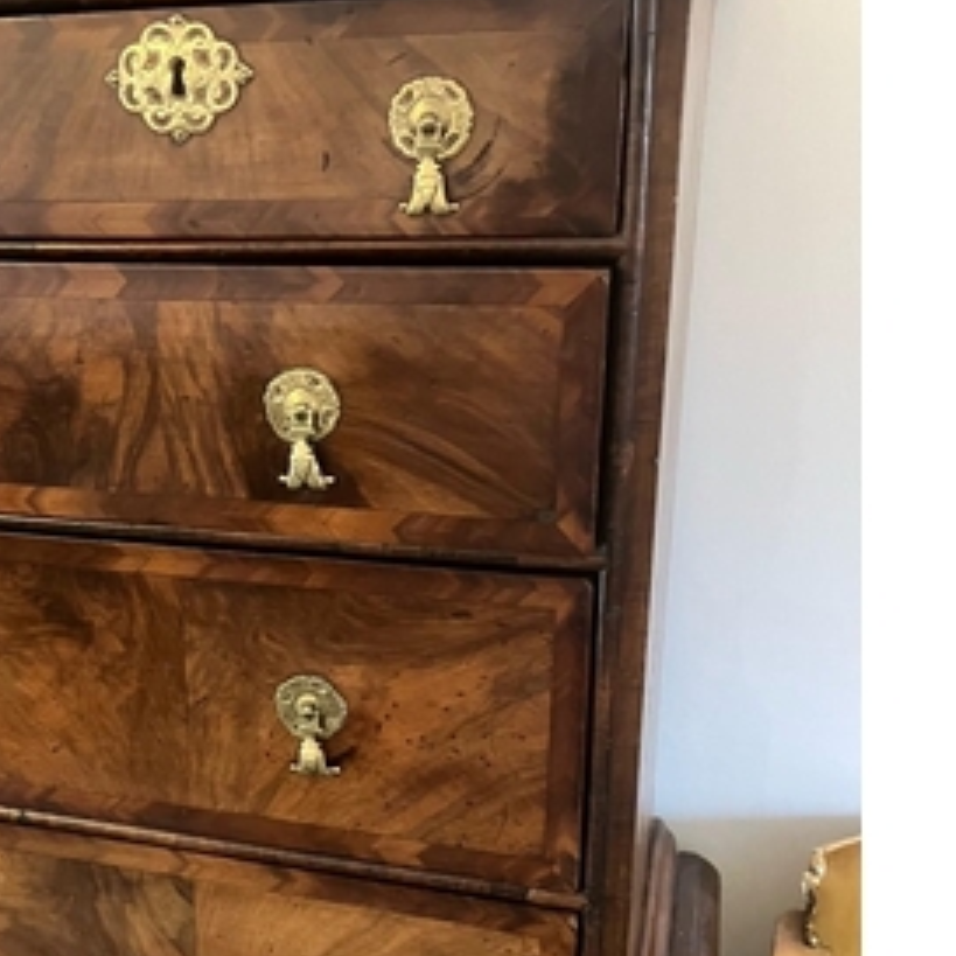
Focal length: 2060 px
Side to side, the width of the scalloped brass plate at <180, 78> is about 8.2 cm.
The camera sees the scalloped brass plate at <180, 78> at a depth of 114.7 cm.
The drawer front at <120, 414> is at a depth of 121.4 cm.
